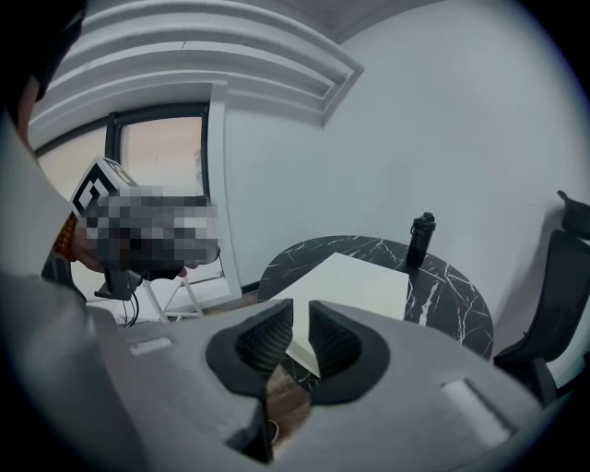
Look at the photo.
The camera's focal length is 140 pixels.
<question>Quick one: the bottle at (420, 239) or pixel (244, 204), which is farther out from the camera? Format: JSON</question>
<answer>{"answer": "pixel (244, 204)"}</answer>
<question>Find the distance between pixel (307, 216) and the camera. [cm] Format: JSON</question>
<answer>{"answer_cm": 146.1}</answer>
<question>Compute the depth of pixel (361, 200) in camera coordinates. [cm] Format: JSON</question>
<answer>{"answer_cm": 108.8}</answer>
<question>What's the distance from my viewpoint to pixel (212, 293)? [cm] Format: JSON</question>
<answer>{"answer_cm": 121.0}</answer>
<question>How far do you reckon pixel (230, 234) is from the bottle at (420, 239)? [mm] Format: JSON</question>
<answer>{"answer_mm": 1233}</answer>
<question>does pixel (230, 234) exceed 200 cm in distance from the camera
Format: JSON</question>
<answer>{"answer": false}</answer>
